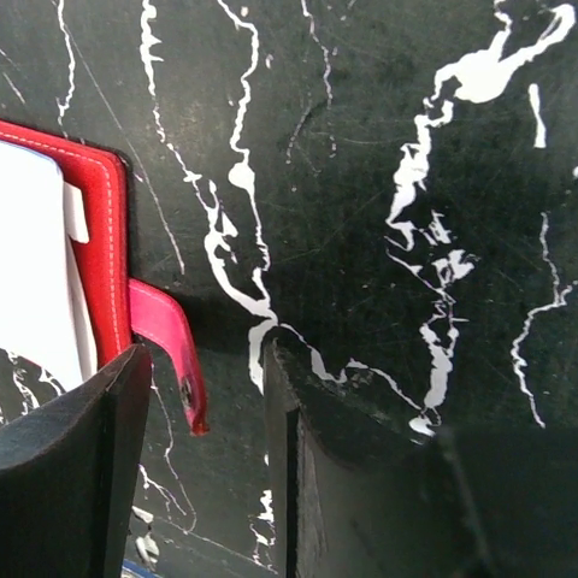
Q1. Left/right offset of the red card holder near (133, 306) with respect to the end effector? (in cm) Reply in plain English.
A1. 2.4 centimetres to the left.

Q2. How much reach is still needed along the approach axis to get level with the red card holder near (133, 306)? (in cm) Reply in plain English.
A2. It's 2.5 centimetres.

